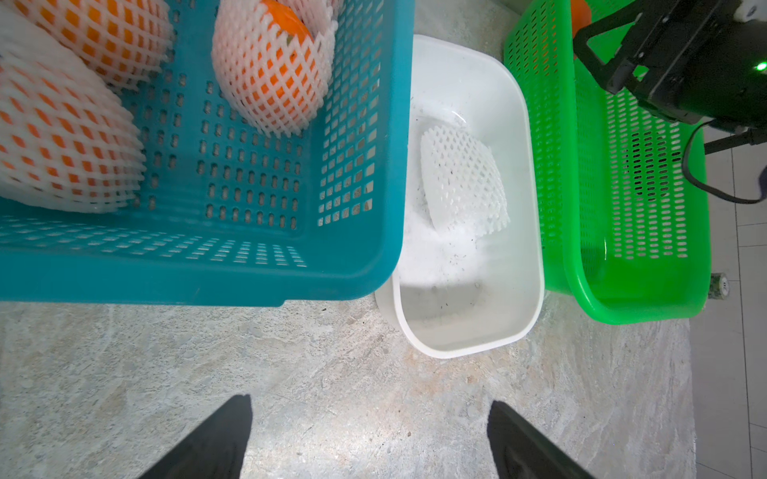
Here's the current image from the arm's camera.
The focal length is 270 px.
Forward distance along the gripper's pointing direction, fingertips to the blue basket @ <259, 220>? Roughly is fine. About 14 centimeters.
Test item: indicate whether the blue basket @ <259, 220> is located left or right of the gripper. Left.
